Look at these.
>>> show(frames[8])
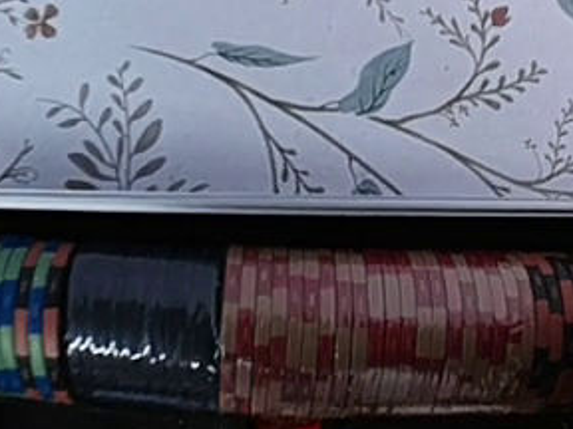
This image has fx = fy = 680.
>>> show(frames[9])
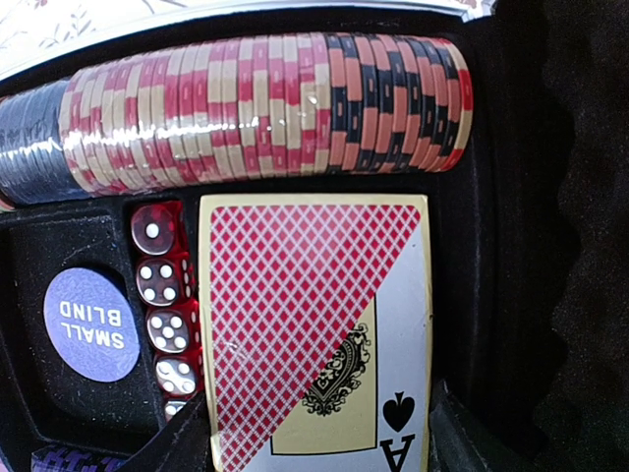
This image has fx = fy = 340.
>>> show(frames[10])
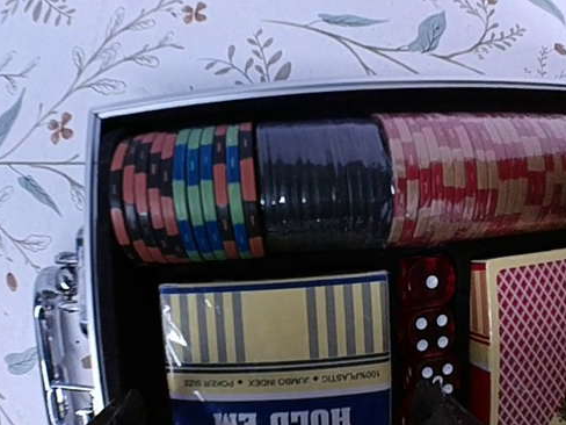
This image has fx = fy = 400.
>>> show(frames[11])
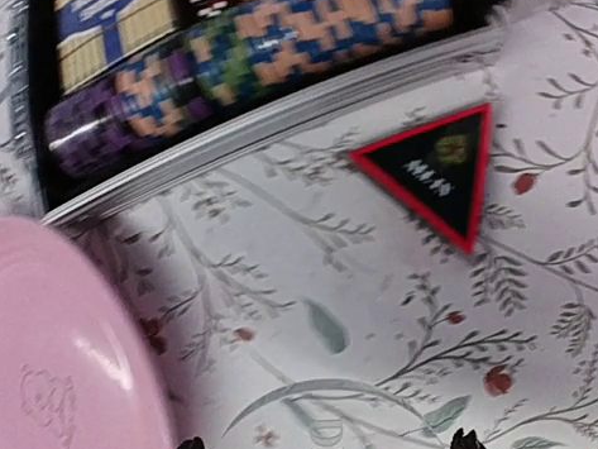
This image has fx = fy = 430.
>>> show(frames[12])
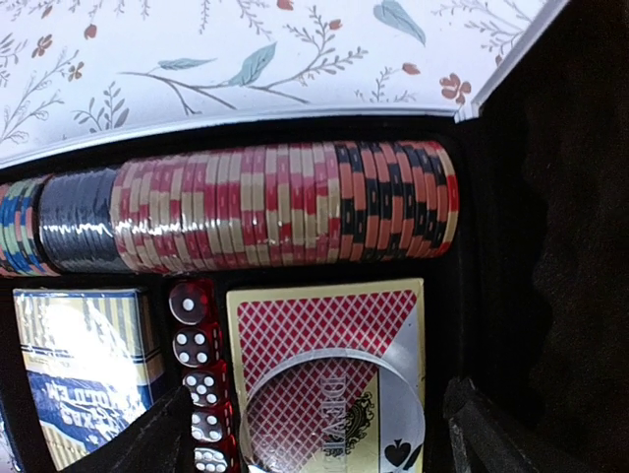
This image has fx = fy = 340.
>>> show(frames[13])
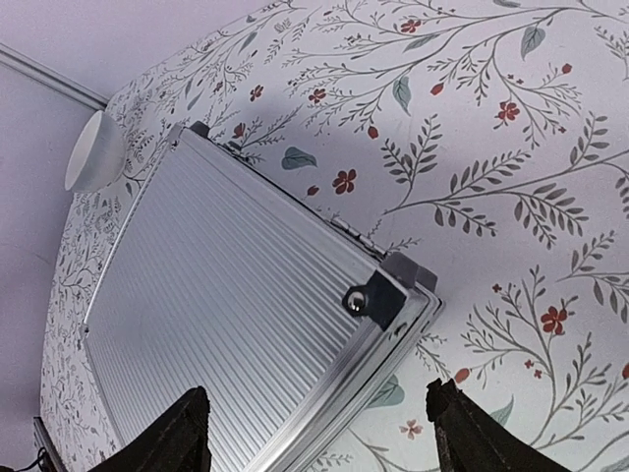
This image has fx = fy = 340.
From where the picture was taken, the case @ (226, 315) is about 5.7 inches away.
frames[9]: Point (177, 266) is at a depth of 3.7 inches.
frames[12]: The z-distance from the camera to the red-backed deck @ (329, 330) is 4.0 inches.
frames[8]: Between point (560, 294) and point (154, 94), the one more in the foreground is point (560, 294).
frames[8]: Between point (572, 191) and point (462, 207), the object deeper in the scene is point (572, 191).
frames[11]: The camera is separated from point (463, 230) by 5.9 inches.
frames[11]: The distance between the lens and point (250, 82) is 5.9 inches.
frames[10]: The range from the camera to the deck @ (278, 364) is 4.1 inches.
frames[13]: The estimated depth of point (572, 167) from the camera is 5.2 inches.
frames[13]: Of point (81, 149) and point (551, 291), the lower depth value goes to point (551, 291).
